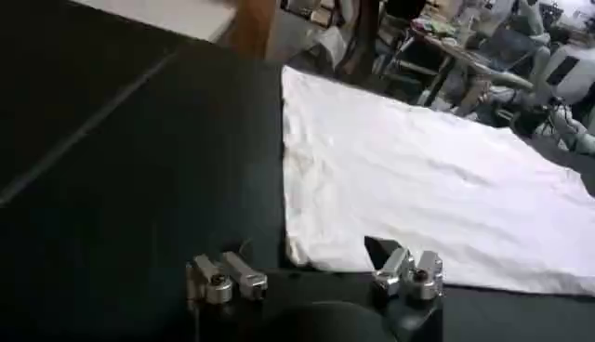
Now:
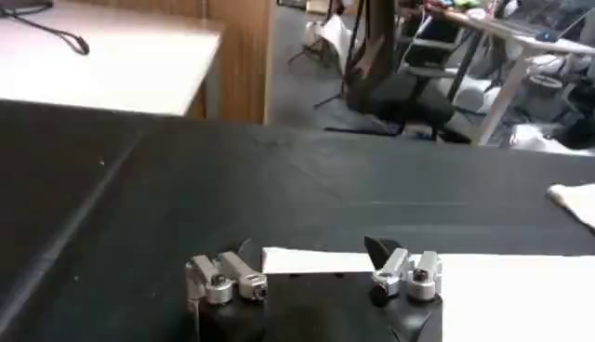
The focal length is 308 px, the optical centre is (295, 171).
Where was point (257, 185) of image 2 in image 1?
[255, 81]
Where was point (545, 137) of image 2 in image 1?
hidden
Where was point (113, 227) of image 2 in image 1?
[175, 76]
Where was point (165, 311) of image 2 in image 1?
[204, 106]
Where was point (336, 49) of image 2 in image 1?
[330, 57]
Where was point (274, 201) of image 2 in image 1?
[263, 89]
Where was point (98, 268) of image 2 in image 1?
[169, 87]
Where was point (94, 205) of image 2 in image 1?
[163, 66]
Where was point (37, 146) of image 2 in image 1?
[125, 36]
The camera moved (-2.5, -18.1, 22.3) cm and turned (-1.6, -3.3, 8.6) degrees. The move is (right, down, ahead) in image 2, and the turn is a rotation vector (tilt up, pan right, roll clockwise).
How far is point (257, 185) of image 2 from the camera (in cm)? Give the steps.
In image 1: (255, 81)
Lens distortion: small
Without the rotation = (255, 81) rotated by (1.6, 3.3, -8.6) degrees = (259, 78)
Disparity in y = 78 - 185 = -107 px
Pixels from centre = 78 - 171 = -93 px
Depth = (focal length * move down - pixels from centre * move ahead) / disparity = (308 * (-18.1) - (-93) * 22.3) / (-107) = (-5574.8 - (-2073.9)) / (-107) = -3500.9 / (-107) = 32.7 cm
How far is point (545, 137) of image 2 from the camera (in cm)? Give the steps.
In image 1: hidden, so can't triangulate
Depth by eye ~ 177.7 cm
